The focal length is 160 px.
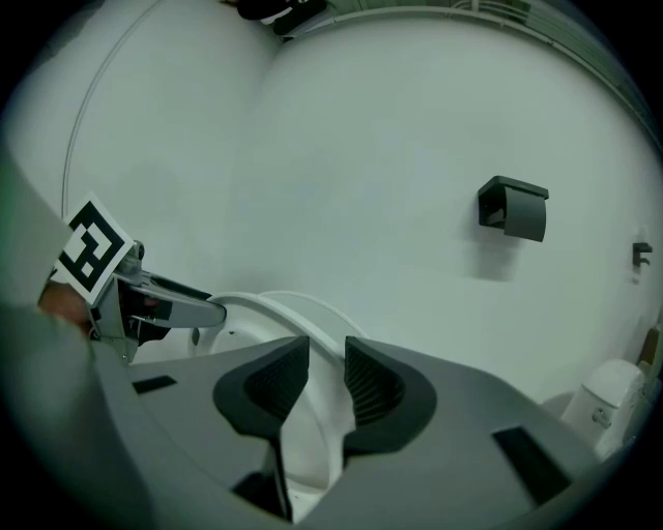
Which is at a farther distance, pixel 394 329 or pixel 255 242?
pixel 255 242

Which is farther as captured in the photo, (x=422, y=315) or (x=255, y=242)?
(x=255, y=242)

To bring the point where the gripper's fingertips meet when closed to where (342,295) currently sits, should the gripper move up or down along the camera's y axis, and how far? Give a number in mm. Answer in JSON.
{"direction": "down", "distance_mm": 50}

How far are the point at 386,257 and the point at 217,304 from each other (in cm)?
39.5

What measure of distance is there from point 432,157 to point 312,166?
38.7 centimetres

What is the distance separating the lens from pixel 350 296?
1.511ft

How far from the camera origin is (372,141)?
1.352 ft

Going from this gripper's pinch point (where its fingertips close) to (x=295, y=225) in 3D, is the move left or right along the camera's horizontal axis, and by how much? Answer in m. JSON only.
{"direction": "left", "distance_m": 0.112}

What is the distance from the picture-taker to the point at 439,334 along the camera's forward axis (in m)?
0.36

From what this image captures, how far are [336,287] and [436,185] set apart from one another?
1.363 ft

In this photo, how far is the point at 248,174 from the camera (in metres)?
0.64

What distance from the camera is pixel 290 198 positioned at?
538 millimetres

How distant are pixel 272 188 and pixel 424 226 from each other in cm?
55.5

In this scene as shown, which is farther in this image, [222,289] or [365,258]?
[222,289]

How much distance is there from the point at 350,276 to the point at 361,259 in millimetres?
61

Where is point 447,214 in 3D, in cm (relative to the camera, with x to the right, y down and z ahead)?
(31.1, -12.5, 34.7)

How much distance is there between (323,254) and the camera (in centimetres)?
49.2

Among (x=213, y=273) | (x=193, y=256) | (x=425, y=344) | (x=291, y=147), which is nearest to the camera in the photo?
(x=425, y=344)

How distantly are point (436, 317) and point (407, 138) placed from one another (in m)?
0.53

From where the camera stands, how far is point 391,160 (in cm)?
39.6

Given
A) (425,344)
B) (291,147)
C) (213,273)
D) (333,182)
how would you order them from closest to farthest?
(425,344)
(333,182)
(291,147)
(213,273)

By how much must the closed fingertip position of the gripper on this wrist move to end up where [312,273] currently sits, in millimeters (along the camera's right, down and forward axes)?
(-50, -14, 404)

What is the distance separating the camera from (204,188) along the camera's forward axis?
1.956ft

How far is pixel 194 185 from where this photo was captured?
0.55 m

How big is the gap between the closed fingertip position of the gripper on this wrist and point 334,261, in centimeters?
37.7

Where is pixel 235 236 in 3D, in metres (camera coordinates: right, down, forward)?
(-0.449, -0.122, 0.675)

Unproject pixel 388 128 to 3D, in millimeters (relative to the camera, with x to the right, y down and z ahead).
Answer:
(188, -424, 389)
